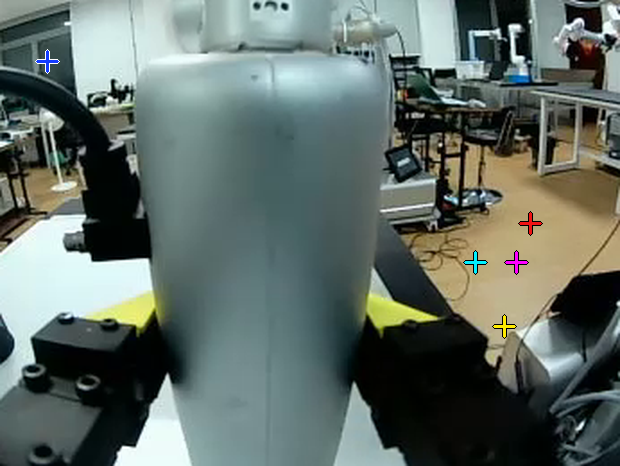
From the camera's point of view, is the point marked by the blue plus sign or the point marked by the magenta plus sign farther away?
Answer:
the point marked by the blue plus sign
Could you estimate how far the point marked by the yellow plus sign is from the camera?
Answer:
4.6 ft or so.
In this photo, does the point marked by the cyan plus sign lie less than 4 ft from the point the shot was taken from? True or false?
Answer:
False
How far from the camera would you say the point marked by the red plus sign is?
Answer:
Roughly 7.2 ft.
